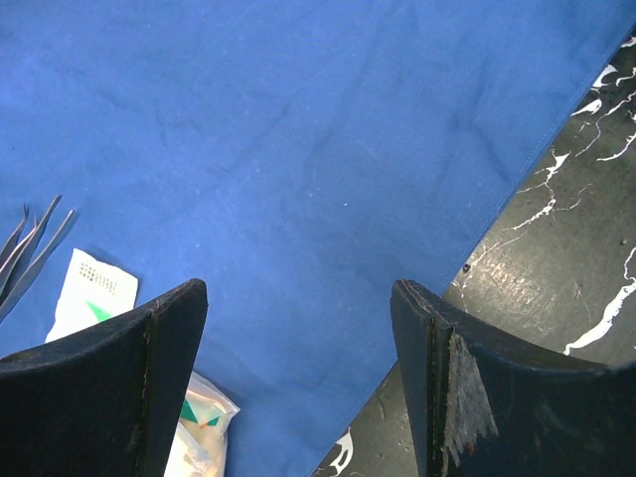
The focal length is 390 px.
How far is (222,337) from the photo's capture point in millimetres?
251

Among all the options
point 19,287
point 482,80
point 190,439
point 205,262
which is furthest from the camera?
point 19,287

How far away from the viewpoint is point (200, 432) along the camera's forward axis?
8.90 inches

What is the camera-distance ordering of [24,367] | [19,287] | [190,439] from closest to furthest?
1. [24,367]
2. [190,439]
3. [19,287]

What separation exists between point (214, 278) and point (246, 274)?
0.076 feet

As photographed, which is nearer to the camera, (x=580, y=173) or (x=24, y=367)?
(x=24, y=367)

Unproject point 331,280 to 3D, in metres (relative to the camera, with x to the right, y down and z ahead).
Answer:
(0.008, 0.023, 0.236)

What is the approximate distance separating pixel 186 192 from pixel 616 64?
10.44 inches

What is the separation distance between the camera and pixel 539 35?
215mm

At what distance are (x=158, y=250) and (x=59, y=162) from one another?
112mm

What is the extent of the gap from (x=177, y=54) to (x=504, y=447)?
0.967 feet

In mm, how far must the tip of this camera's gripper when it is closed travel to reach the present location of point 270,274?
98

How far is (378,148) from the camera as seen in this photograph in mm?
234

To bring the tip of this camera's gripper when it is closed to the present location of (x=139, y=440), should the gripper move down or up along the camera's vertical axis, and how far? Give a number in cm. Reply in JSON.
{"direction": "down", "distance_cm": 3.0}

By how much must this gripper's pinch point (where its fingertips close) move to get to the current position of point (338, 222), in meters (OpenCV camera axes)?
(0.020, -0.029, 0.087)

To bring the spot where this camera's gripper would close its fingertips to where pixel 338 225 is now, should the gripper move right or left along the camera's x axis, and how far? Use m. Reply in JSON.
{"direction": "right", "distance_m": 0.020}

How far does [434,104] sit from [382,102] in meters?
0.031

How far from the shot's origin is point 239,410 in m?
0.245

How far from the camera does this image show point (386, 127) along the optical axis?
23.3cm

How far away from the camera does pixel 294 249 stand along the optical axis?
0.795 feet

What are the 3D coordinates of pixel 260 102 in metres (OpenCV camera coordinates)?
(-0.038, -0.091, 0.254)

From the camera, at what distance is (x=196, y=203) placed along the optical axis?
26.1 cm

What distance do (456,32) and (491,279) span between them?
145 millimetres

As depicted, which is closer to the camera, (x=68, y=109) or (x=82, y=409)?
(x=82, y=409)

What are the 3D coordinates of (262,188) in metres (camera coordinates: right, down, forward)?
(-0.036, -0.034, 0.250)

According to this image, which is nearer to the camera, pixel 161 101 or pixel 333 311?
pixel 333 311

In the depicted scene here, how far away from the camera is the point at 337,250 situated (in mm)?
236
